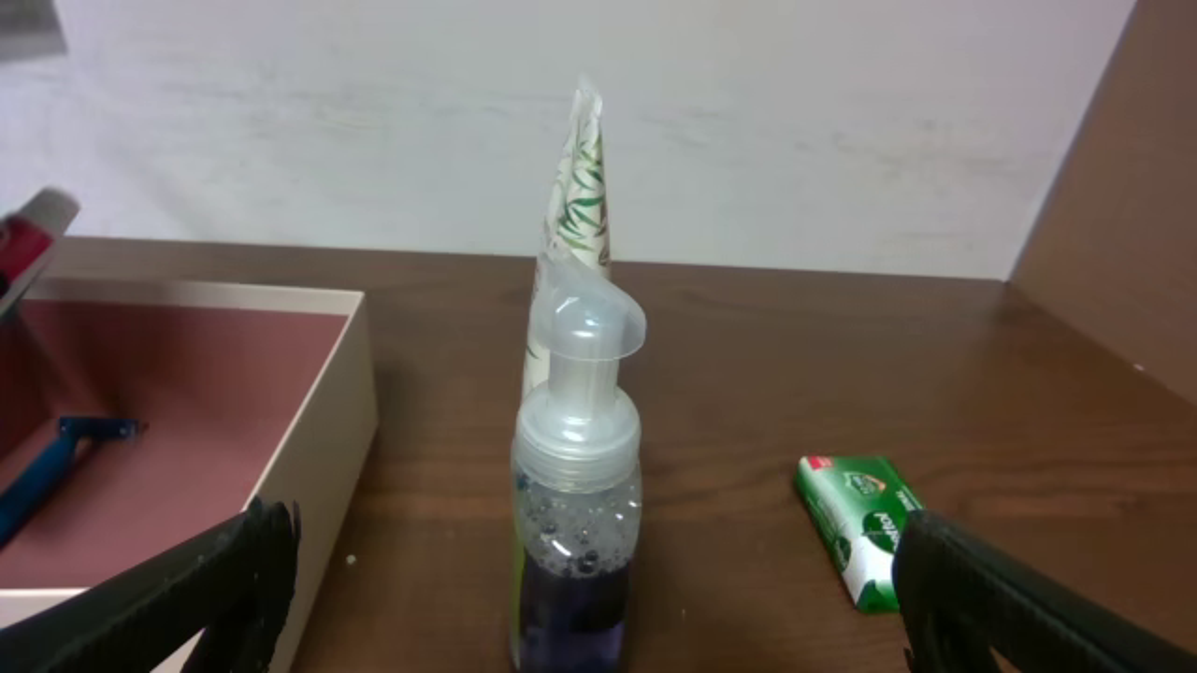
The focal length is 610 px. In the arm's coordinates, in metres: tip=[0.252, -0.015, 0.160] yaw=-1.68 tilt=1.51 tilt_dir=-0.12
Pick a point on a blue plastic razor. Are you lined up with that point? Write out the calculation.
Blue plastic razor: at (55, 464)
Where the gripper would land if lowered straight down: below the image
Error right in the image ≈ -0.273 m
Error up in the image ≈ 0.173 m
Image right, in the arm's axes = (cos(yaw), sin(yaw)) = (cos(-1.68), sin(-1.68)) = (-0.109, -0.994)
Image up, in the arm's axes = (-sin(yaw), cos(yaw)) = (0.994, -0.109)
Move = error right · image right + error up · image up = -0.273 · (-0.109, -0.994) + 0.173 · (0.994, -0.109) = (0.202, 0.253) m
Goal = tip + move = (0.252, -0.015) + (0.202, 0.253) = (0.454, 0.238) m
Distance to move = √(0.202² + 0.253²) = 0.324 m
Lined up (within 0.02 m)? 0.324 ≥ 0.02, so no
